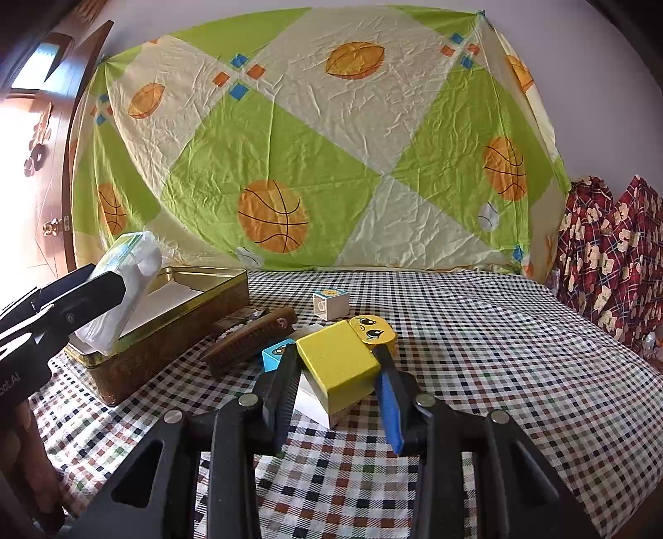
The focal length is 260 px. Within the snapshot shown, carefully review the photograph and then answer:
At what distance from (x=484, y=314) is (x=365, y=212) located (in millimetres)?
306

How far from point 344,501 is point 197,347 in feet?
0.731

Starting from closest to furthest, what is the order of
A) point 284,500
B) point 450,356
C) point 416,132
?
point 284,500 < point 450,356 < point 416,132

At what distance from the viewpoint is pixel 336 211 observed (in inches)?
19.99

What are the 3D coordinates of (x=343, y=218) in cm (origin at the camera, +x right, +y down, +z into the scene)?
(1.9, -13.8, 51.2)

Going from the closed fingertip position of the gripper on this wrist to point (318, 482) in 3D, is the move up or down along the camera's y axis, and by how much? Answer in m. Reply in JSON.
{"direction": "down", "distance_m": 0.076}

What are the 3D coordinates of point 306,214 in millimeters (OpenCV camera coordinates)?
(-58, -145, 511)

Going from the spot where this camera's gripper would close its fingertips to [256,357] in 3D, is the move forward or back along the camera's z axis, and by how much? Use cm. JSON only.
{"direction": "forward", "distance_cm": 11.3}

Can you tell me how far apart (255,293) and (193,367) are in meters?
0.231

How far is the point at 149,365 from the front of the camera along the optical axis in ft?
0.613

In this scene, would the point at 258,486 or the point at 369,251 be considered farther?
the point at 369,251

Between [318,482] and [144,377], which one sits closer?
[318,482]

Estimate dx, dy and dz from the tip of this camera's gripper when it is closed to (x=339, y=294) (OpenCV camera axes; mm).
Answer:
(6, -25, 207)

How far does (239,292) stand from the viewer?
1.164ft

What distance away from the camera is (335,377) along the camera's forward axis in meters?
0.092

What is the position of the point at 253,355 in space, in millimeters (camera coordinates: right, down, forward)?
(-82, 72, 243)

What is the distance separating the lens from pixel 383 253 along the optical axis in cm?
53.4

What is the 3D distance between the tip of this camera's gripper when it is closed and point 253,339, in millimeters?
119

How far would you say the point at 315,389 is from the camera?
0.099m

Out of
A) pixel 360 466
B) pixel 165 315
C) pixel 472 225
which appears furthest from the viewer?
pixel 472 225

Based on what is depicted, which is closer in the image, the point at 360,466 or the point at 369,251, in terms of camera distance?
the point at 360,466

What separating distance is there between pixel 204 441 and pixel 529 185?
2.396ft

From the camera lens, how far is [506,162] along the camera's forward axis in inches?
17.64

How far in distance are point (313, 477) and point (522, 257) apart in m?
0.629

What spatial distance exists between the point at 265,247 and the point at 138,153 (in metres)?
0.464

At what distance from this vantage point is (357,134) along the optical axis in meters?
0.461

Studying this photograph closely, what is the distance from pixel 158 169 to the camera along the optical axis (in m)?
0.474
